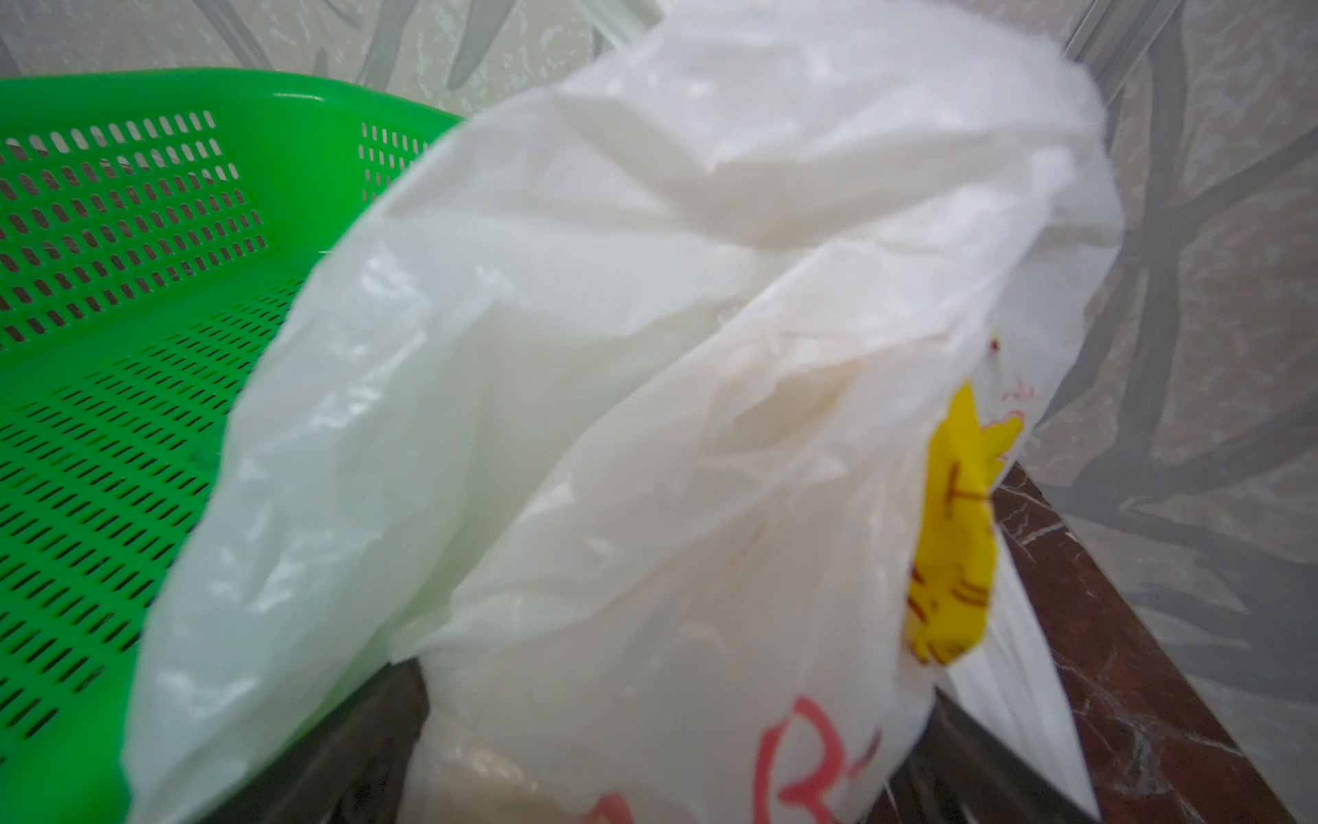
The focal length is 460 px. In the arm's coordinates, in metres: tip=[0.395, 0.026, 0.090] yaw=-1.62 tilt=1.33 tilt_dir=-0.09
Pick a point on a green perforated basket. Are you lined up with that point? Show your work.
Green perforated basket: pixel (107, 285)
Where the gripper would land if it went straight down: (603, 788)
Gap right in the picture ≈ -0.264 m
Gap up in the picture ≈ 0.169 m
Picture right, in the arm's axes = (cos(yaw), sin(yaw)) = (cos(-1.62), sin(-1.62)) = (-0.049, -0.999)
Picture up, in the arm's axes = (-sin(yaw), cos(yaw)) = (0.999, -0.049)
Move = gap right * picture right + gap up * picture up = -0.264 * (-0.049, -0.999) + 0.169 * (0.999, -0.049) = (0.182, 0.255) m
Target = tip + move = (0.395, 0.026) + (0.182, 0.255) = (0.577, 0.281) m
Length of the move = sqrt(0.182^2 + 0.255^2) = 0.313 m
Lined up (within 0.02 m)? 0.313 >= 0.02, so no
